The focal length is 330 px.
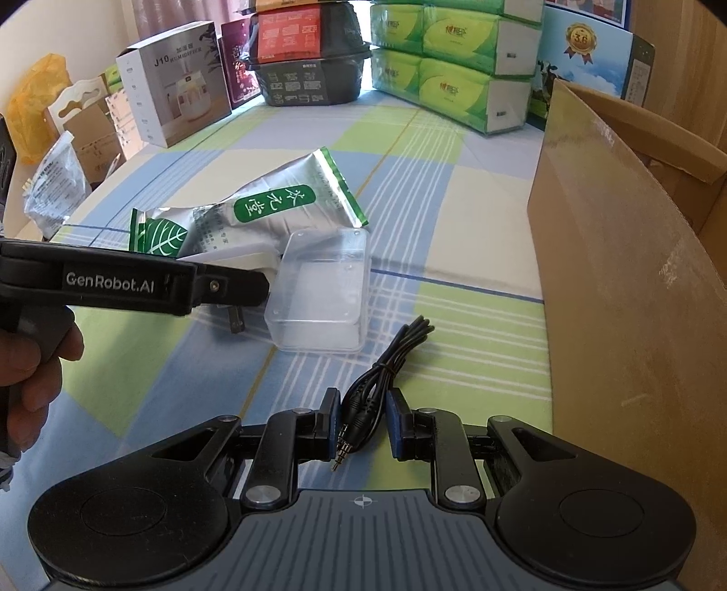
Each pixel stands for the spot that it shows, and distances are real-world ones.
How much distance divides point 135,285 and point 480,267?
0.216 m

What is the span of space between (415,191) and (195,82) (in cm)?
40.2

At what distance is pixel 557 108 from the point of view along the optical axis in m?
0.187

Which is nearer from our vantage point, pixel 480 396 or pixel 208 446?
pixel 208 446

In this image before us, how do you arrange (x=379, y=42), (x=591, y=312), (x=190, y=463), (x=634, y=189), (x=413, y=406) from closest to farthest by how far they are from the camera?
1. (x=190, y=463)
2. (x=634, y=189)
3. (x=591, y=312)
4. (x=413, y=406)
5. (x=379, y=42)

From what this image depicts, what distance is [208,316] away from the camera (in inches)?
8.66

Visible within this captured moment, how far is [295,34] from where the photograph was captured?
1.260ft

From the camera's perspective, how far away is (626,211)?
0.103 metres

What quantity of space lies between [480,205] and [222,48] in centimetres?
48.6

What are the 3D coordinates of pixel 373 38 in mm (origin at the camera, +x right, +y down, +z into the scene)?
(17, -430, 452)

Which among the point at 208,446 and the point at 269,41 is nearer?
the point at 208,446

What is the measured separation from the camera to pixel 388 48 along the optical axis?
1.450 feet

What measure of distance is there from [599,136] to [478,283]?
131mm

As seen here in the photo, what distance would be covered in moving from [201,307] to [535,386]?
227 millimetres

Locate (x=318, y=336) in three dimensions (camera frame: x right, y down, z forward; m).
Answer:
(-0.026, 0.023, 0.192)

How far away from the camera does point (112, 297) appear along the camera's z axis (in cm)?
9.1

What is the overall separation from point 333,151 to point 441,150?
0.123 meters

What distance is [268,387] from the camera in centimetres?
18.4

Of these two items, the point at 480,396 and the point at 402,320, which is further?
the point at 402,320

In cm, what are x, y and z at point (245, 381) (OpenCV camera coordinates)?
(-6.9, 4.9, 18.7)

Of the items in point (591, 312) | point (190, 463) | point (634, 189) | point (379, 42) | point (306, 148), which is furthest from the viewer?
point (379, 42)

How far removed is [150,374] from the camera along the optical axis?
0.189 m

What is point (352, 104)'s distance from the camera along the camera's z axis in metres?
0.480
